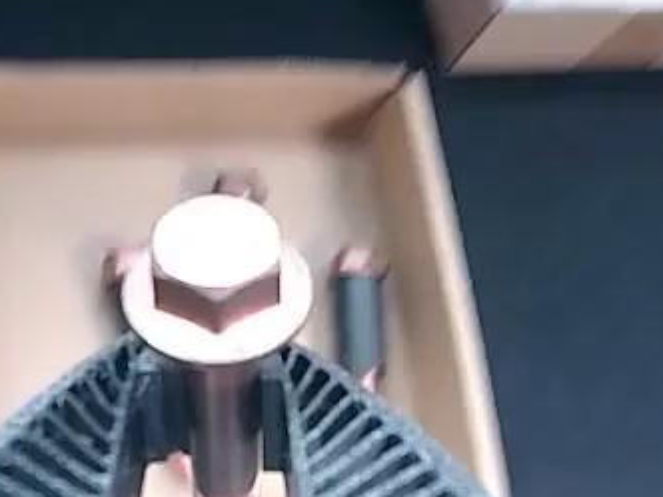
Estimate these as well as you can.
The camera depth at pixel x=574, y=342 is 0.332 m.
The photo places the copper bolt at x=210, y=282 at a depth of 0.094 m.
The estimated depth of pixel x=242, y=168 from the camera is 0.310 m.
